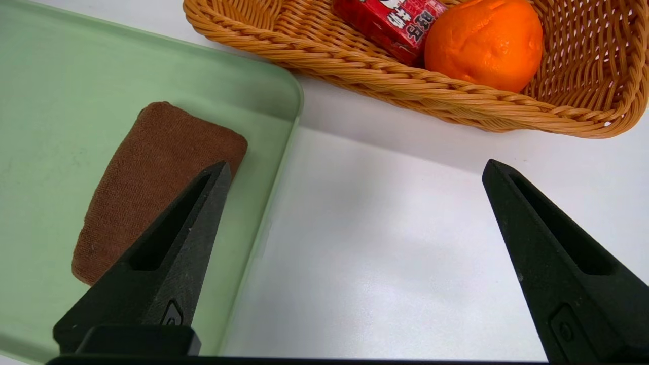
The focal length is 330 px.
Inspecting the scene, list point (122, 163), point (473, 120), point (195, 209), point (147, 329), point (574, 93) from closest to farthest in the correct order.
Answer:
point (147, 329) → point (195, 209) → point (122, 163) → point (574, 93) → point (473, 120)

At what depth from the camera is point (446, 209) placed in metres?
0.269

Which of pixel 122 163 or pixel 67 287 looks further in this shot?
pixel 67 287

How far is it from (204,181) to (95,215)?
148 millimetres

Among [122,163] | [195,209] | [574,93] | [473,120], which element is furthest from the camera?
[473,120]

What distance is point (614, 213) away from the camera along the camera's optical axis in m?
0.270

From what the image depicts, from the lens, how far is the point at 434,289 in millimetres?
253

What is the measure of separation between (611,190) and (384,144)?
7.67 inches

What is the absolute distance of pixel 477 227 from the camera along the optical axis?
266 millimetres

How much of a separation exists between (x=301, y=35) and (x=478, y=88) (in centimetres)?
16.6

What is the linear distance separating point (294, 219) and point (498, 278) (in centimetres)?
16.6

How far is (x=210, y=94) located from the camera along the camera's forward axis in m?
0.288

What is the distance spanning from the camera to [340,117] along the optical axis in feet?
0.942

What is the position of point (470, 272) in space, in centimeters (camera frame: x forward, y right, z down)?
(25.7, 11.3, 6.9)

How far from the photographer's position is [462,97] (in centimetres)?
19.5

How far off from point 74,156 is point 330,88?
0.739 ft

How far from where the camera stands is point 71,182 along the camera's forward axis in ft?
0.880

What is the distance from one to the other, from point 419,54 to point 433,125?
0.200ft

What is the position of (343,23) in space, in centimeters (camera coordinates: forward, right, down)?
(29.3, 1.4, -14.5)

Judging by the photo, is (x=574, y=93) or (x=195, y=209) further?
(x=574, y=93)

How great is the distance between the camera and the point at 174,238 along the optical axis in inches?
3.28

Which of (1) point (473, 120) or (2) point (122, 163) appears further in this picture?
(1) point (473, 120)

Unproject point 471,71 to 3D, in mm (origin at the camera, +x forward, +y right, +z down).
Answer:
(218, 96, -76)
